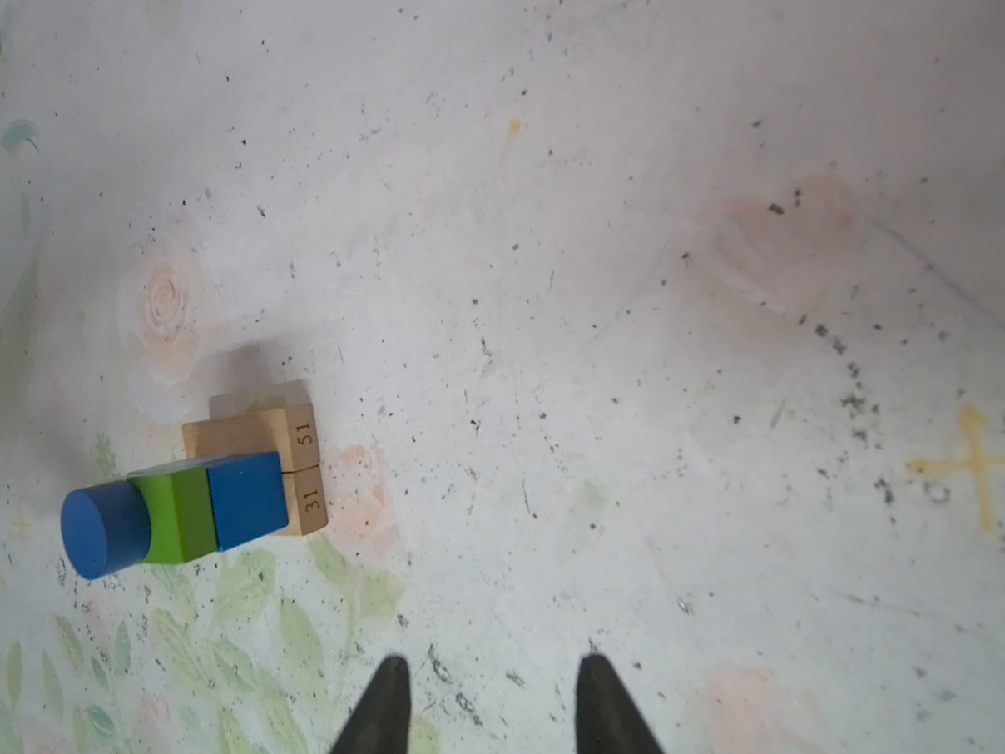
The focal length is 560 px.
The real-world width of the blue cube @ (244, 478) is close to 0.027 metres.
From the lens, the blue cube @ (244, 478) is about 0.217 metres away.
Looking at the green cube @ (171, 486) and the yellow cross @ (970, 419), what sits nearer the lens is the yellow cross.
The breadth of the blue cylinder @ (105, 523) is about 0.031 metres.
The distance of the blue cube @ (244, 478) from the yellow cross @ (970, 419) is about 0.226 metres.
